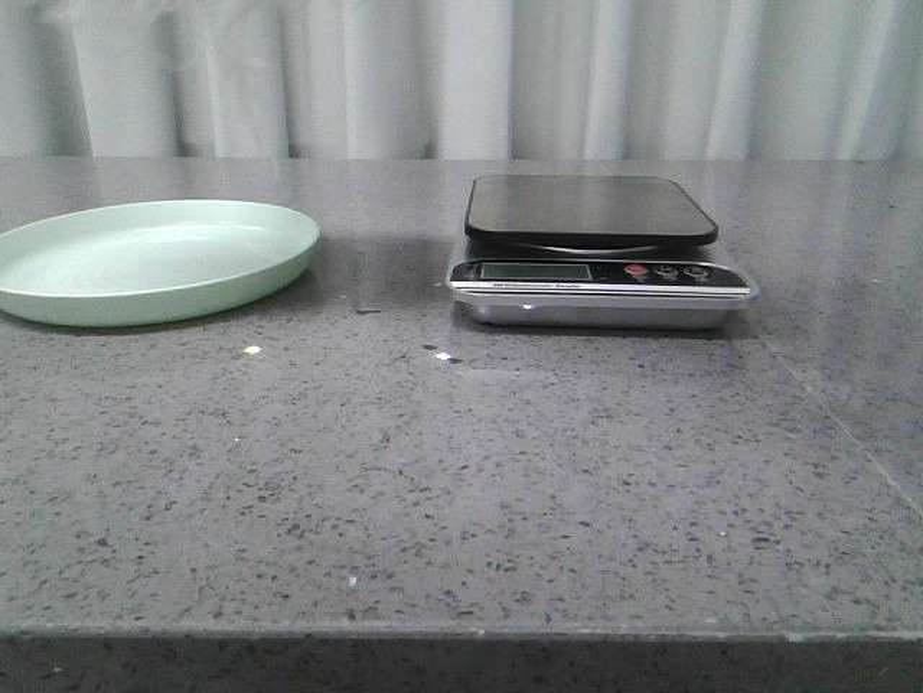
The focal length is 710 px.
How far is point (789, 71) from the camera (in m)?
0.80
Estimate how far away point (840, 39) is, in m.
0.77
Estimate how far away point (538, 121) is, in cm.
82.5
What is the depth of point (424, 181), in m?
0.83
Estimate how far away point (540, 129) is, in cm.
82.8
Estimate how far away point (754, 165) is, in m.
0.83
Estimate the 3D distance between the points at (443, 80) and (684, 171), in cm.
29.7
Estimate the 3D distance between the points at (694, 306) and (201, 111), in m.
0.68
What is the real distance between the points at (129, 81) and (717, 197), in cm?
63.7
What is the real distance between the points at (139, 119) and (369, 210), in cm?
26.0
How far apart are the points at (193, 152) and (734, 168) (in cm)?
60.8
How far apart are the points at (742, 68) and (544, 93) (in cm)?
21.2
